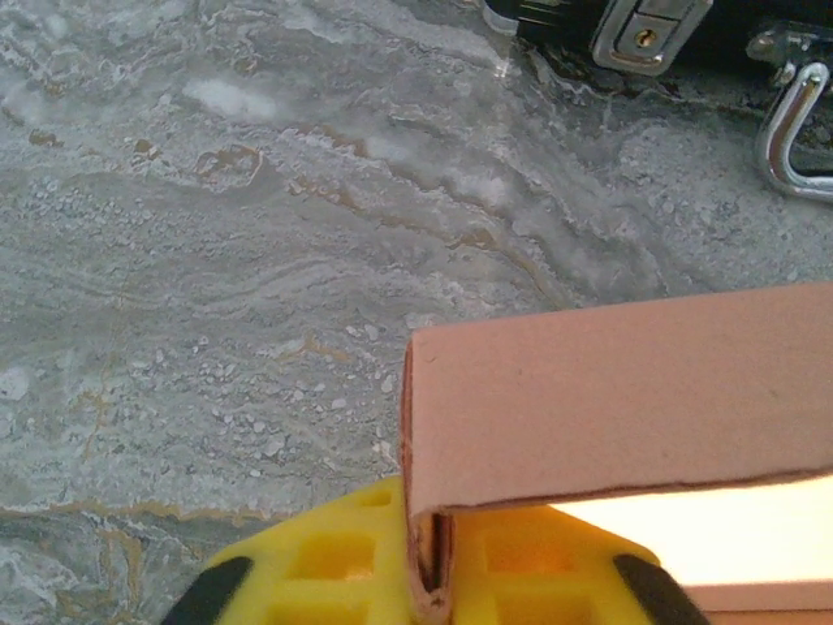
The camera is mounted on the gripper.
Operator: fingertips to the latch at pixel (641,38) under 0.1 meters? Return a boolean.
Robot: false
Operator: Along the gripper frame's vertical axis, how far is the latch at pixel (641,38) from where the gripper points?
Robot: up by 8.1 centimeters
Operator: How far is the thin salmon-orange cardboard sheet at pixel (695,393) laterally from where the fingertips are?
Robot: right by 3.2 centimeters
